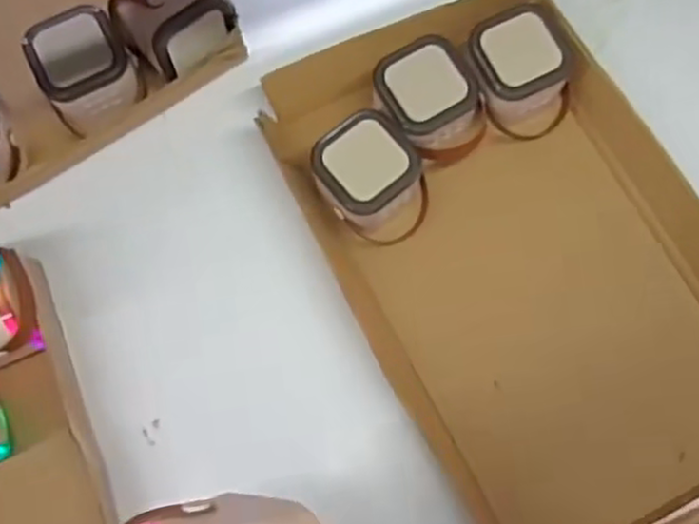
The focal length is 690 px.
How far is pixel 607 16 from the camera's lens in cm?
73.6

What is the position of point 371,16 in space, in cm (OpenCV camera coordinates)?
(2.4, -25.9, 75.1)

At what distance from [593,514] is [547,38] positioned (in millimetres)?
450

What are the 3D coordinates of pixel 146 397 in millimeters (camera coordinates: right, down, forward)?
(-194, 130, 668)

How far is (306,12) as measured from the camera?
76.1 cm

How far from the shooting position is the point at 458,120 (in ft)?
2.235

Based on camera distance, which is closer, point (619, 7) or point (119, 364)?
point (119, 364)

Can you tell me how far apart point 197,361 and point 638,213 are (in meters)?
0.458

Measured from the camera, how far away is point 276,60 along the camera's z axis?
2.432ft

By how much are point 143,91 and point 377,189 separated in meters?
0.271

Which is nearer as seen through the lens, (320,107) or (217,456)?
(217,456)

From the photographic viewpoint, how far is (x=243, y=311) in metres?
0.697

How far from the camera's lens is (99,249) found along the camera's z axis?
70.9cm

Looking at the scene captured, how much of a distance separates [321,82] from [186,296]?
10.01 inches

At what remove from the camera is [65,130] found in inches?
28.52

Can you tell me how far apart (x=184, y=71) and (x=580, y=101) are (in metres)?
0.399

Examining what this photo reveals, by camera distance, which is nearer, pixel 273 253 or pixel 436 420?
pixel 436 420

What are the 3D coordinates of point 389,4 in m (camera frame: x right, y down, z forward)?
(0.043, -0.273, 0.753)

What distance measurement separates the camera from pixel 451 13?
27.85 inches

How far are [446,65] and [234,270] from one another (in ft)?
0.945

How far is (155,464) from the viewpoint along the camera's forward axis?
0.646m
